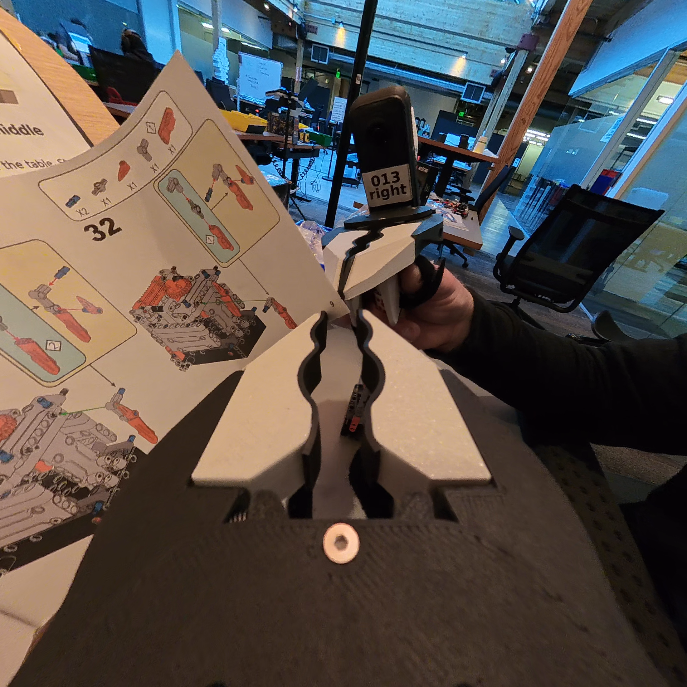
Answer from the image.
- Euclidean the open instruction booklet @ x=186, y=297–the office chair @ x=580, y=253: 215.9 centimeters
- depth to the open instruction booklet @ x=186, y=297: 14.0 centimeters
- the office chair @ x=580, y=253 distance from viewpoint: 166.5 centimeters
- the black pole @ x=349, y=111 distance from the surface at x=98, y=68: 346.5 centimeters
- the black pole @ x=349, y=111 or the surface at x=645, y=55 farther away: The surface at x=645, y=55
